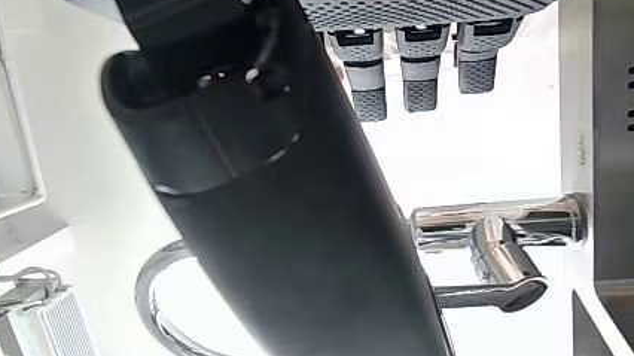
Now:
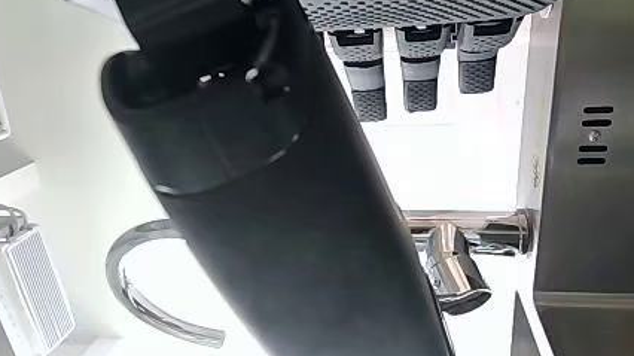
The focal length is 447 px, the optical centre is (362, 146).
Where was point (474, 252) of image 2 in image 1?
[519, 242]
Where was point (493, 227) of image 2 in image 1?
[535, 215]
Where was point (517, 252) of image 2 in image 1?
[568, 240]
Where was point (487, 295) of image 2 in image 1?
[543, 286]
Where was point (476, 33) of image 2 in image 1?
on the gripper
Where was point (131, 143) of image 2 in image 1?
on the gripper
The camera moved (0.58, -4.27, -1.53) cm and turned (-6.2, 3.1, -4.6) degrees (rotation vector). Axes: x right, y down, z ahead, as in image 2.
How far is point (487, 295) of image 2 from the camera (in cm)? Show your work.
Same point in image 1: (543, 286)
Lens distortion: small
Without the rotation = (543, 286) rotated by (6.2, -3.1, 4.6) degrees = (501, 245)
Parallax in y = 245 - 295 = -50 px
Pixels from centre = 245 - 146 = 99 px
Depth = (focal length × move down - pixels from centre × move ahead) / parallax = (447 × (-4.27) - 99 × (-1.53)) / (-50) = (-1908.69 - (-151.47)) / (-50) = -1757.22 / (-50) = 35.1 cm
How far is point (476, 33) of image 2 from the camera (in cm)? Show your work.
Same point in image 1: it moves with the camera, so can't triangulate
Depth by eye ≈ 14.8 cm
